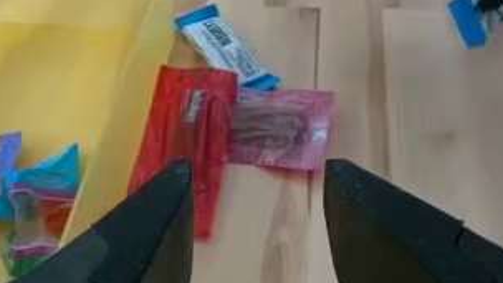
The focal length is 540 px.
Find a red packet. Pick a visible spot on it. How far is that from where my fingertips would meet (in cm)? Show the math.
Where the fingertips would meet: at (261, 181), depth ≈ 11.0 cm
Red packet: at (186, 129), depth ≈ 32.3 cm
Forward = object depth − fingertip depth = 32.3 − 11.0 = 21.3 cm
Right of the fingertips ≈ -2.5 cm
Down from the fingertips ≈ 0.6 cm
Straight-line distance = √(forward² + right² + down²) = √(21.3² + (-2.5)² + 0.6²) = 21.5 cm
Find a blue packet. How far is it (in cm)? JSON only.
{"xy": [209, 32], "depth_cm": 37.8}
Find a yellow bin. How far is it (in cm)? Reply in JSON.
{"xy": [17, 42], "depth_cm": 41.1}
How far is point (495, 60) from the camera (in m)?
0.344
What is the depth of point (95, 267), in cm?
6.4
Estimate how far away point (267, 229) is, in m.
0.289
